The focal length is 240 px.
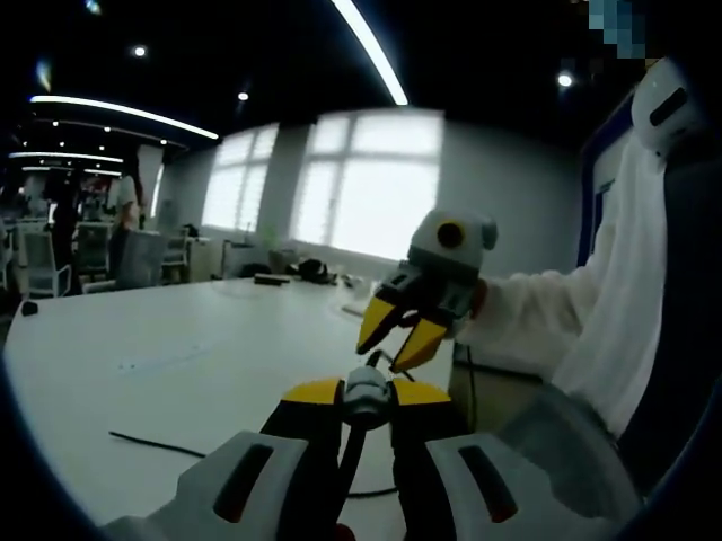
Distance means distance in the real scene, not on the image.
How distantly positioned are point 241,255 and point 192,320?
960 mm

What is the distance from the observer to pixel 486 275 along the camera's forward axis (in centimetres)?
211.1

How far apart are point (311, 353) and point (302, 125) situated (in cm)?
313.4

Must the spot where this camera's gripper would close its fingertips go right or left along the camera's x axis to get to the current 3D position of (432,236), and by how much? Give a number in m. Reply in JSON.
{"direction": "right", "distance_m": 0.064}

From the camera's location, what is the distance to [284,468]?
0.136 feet

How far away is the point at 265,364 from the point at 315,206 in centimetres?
247.0

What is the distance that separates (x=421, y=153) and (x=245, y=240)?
8.664 feet

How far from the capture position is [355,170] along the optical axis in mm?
2539

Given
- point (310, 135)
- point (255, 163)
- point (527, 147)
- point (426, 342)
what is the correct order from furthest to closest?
point (255, 163) > point (310, 135) > point (527, 147) > point (426, 342)

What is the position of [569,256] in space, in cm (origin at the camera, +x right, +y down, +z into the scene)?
(204.5, -15.9, 173.7)

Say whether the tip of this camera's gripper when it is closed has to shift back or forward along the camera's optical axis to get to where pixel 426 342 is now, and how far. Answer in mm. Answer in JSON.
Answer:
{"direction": "forward", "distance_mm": 38}

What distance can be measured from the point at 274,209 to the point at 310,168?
0.734m

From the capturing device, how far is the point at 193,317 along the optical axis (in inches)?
25.57

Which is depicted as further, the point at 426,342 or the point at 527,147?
the point at 527,147

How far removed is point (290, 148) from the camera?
9.278 ft

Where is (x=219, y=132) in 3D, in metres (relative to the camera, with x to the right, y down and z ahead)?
(-2.694, -2.600, 3.274)

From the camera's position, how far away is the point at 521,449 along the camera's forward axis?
17.6 cm

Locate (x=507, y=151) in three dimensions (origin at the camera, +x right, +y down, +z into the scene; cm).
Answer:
(146.4, -124.1, 190.8)

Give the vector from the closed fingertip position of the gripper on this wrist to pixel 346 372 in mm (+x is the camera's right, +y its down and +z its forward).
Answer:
(-49, 201, 465)

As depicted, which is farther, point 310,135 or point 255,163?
point 255,163

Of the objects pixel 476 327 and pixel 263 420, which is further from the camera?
pixel 263 420

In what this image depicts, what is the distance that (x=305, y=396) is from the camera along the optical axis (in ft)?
0.276

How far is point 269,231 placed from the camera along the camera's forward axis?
118.82 inches

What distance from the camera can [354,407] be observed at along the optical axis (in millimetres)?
87

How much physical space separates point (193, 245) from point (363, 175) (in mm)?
2421

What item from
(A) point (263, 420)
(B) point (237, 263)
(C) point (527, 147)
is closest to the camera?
(A) point (263, 420)

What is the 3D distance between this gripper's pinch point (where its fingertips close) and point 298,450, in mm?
70
